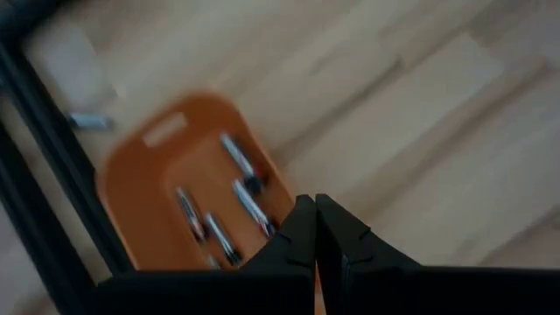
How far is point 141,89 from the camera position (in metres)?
0.250

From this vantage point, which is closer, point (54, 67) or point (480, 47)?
point (480, 47)

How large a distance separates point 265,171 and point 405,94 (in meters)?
0.123

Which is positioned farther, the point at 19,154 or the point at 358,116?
the point at 19,154

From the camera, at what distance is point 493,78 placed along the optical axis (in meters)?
0.207

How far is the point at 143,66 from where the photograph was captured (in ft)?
0.827

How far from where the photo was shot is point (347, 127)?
22.0cm

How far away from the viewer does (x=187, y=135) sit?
0.231 m

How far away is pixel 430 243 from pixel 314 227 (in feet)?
0.538

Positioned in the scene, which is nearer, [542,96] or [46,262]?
[542,96]

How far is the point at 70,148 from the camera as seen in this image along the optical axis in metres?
0.241

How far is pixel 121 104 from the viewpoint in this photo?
252mm

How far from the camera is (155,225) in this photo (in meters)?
0.217

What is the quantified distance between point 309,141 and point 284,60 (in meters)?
0.070

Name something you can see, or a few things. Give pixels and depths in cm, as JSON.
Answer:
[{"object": "orange tray", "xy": [188, 206], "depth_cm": 23.0}]

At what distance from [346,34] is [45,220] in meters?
0.299

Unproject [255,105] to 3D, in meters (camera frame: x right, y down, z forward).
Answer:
(-0.021, -0.045, 0.233)

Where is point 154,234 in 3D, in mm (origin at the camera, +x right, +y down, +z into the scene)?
(-95, 56, 211)
